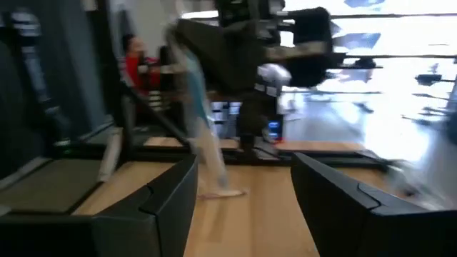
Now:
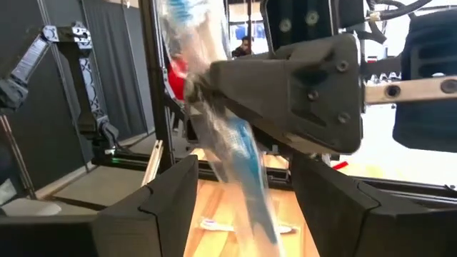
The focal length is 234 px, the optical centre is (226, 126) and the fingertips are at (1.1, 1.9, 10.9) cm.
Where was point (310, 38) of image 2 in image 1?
[238, 20]
